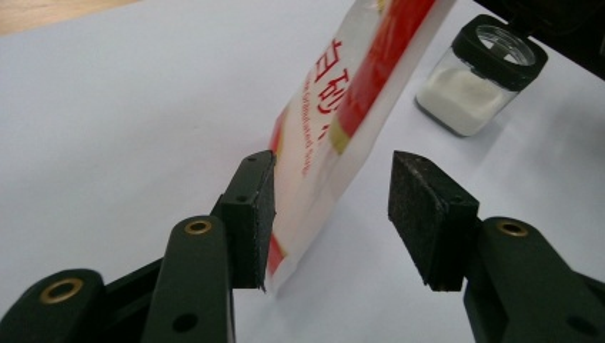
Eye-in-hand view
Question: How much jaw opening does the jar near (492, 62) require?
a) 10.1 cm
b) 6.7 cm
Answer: b

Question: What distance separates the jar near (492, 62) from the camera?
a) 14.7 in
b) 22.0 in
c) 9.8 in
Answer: c

